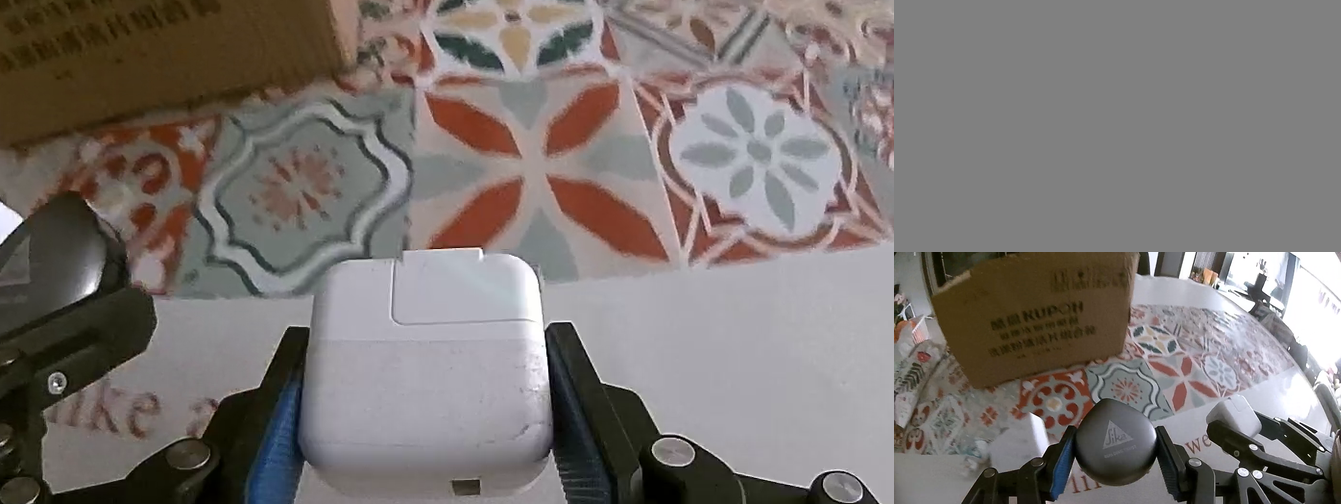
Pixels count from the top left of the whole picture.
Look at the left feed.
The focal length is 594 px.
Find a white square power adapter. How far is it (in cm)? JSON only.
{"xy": [427, 373], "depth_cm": 9.7}
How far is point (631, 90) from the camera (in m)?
0.237
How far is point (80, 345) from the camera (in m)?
0.114
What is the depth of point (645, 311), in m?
0.174
